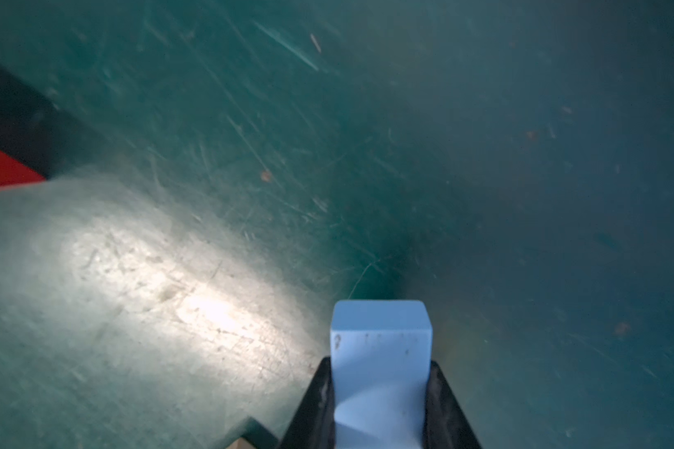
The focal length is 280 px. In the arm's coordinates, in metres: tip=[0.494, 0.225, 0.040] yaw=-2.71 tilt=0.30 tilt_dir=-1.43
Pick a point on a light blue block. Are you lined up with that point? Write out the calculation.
Light blue block: pixel (380, 327)
Where the gripper would land: (379, 390)
Gap right in the picture ≈ -0.002 m
Gap up in the picture ≈ 0.027 m
Picture right, in the arm's axes = (cos(yaw), sin(yaw)) = (cos(-2.71), sin(-2.71)) = (-0.908, -0.418)
Picture up, in the arm's axes = (-sin(yaw), cos(yaw)) = (0.418, -0.908)
Move = gap right × picture right + gap up × picture up = -0.002 × (-0.908, -0.418) + 0.027 × (0.418, -0.908) = (0.013, -0.024) m
New position = tip + move = (0.494, 0.225) + (0.013, -0.024) = (0.507, 0.201) m
Distance to move = √(0.013² + (-0.024)²) = 0.027 m
Lined up (within 0.02 m)? 0.027 ≥ 0.02, so no
